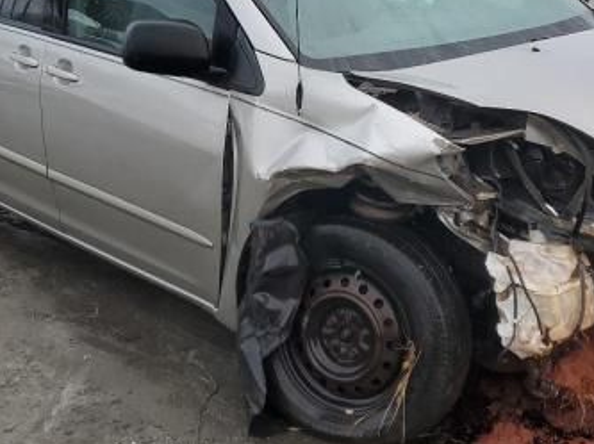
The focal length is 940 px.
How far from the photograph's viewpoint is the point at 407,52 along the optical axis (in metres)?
3.29

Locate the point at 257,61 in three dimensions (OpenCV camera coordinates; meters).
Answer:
(-0.13, -0.55, 3.19)

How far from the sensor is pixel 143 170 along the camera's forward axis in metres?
3.59

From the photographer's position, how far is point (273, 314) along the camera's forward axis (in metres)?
3.17

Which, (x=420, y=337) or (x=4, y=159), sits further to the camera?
(x=4, y=159)

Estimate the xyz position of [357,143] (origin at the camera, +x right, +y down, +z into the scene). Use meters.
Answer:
(0.19, -0.24, 2.89)

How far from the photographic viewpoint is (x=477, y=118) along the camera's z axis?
3037 millimetres

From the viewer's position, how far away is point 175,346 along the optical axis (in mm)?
3996

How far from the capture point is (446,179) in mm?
2740

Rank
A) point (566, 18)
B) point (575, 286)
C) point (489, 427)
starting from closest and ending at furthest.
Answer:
point (575, 286), point (489, 427), point (566, 18)

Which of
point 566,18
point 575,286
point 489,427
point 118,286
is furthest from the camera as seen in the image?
point 118,286

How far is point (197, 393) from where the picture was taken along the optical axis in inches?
143

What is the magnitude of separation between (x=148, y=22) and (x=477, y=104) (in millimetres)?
1132

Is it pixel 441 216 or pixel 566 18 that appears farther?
pixel 566 18

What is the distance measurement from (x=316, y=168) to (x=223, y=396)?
3.62ft

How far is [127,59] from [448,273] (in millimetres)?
1287

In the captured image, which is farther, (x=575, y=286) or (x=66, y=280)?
(x=66, y=280)

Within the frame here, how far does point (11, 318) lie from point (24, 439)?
1.05 m

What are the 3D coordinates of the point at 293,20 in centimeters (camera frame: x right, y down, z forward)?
(-1, -71, 328)

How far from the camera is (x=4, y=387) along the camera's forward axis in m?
3.76

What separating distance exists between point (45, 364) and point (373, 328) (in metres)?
1.56

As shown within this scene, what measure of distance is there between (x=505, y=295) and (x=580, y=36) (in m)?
1.39

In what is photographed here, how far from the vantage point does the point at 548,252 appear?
272cm
